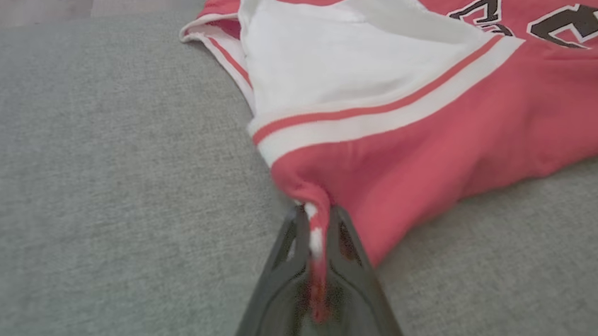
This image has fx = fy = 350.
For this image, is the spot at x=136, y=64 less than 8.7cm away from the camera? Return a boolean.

false

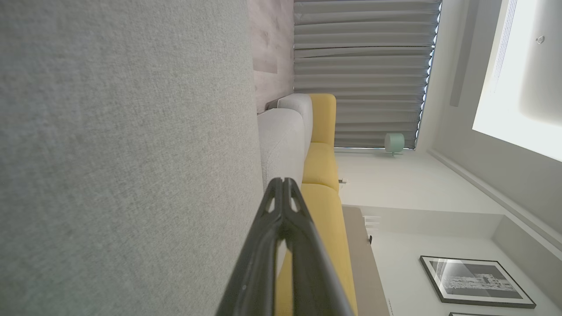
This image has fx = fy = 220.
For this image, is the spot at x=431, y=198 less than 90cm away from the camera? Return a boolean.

false

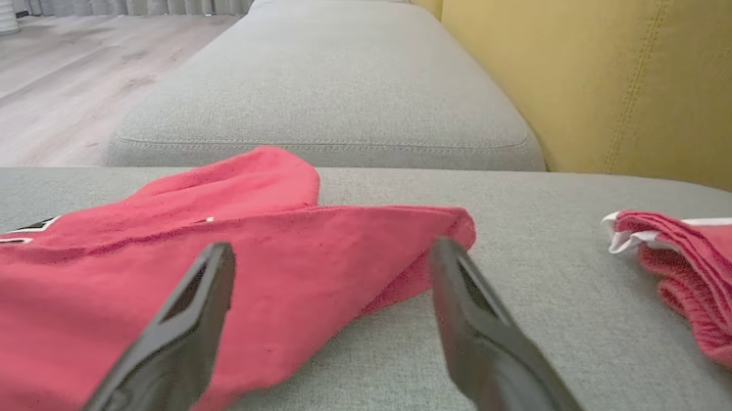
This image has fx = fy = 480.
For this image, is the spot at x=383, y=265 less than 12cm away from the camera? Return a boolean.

false

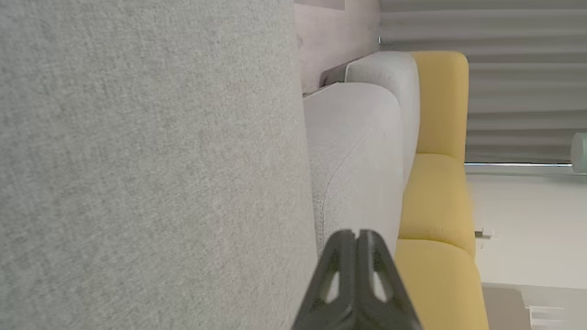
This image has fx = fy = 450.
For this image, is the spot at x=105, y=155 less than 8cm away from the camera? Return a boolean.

false

